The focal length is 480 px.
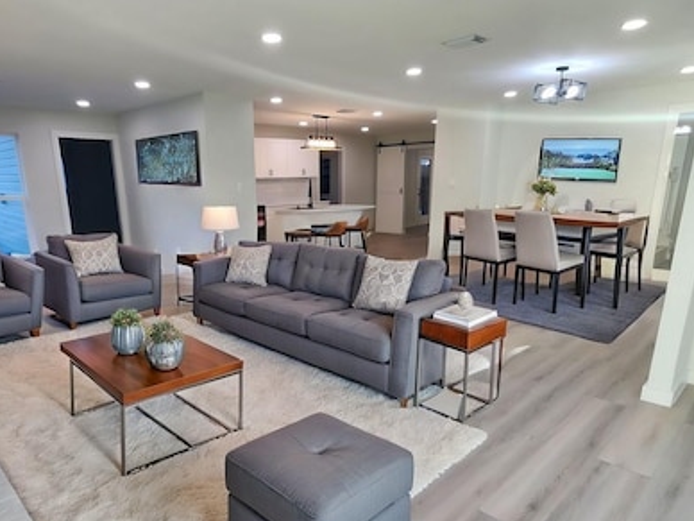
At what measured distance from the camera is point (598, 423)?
285 centimetres

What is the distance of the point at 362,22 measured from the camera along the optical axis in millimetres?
3666

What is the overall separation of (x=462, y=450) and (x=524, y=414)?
25.9 inches

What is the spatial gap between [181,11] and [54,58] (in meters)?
1.75

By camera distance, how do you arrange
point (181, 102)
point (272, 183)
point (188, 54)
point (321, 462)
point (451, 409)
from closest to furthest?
1. point (321, 462)
2. point (451, 409)
3. point (188, 54)
4. point (181, 102)
5. point (272, 183)

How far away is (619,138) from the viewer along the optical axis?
23.1 ft

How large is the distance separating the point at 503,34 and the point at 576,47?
0.92 m

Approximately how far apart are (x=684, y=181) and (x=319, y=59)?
5100 millimetres

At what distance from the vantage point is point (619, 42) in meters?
4.46

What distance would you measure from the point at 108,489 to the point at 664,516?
245 cm

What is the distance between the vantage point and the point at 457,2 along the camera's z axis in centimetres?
335

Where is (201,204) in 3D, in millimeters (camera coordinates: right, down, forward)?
(-1963, -698, 6370)

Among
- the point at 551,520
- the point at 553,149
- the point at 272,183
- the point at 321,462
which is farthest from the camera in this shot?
the point at 272,183

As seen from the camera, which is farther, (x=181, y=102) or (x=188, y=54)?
(x=181, y=102)

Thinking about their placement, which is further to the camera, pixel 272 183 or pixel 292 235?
pixel 272 183

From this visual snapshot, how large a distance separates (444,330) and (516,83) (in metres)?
4.42

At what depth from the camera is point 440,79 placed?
5.78 metres

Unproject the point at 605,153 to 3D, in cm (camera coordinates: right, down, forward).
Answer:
(352, -142, 715)

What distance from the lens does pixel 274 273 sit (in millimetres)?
4273

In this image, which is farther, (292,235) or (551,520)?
(292,235)

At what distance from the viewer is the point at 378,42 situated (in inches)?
164

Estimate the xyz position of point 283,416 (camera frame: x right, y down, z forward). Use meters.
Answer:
(-0.39, 0.94, 2.75)

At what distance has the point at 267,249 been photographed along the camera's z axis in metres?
4.35
